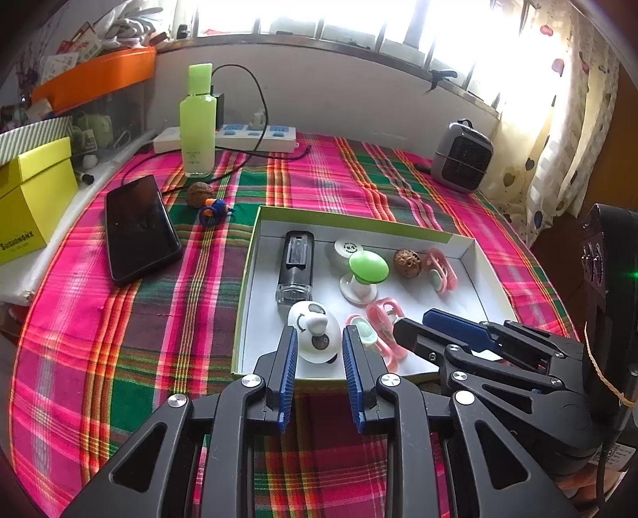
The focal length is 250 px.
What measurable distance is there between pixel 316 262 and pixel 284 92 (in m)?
0.46

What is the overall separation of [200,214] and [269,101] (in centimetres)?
40.2

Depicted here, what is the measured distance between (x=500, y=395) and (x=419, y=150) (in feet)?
2.22

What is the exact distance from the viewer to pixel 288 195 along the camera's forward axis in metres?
0.29

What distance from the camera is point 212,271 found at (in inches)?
7.71

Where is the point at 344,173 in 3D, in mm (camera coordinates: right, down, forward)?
(39, -149, 355)

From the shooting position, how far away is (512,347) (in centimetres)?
11.6

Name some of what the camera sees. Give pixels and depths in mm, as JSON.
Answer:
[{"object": "black bottle", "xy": [295, 259], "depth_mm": 191}, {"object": "white panda toy", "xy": [315, 335], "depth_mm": 152}, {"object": "walnut", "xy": [406, 263], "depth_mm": 214}, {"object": "round white tin", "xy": [347, 247], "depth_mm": 215}, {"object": "pink clip", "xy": [440, 272], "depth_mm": 222}, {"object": "phone", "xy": [140, 227], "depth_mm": 196}]

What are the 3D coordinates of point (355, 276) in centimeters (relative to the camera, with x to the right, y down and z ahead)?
(2.7, 0.4, 18.1)

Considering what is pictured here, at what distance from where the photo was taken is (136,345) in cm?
13.9

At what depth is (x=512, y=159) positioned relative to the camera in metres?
0.51

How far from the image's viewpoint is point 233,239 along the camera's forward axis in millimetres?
220

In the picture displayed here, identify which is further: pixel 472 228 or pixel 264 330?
pixel 472 228

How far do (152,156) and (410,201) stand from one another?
17.01 inches

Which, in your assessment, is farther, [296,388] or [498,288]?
[498,288]

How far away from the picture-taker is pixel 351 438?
13.1cm

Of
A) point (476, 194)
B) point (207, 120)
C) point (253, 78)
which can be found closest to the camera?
point (207, 120)

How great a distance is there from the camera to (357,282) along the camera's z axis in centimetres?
19.8
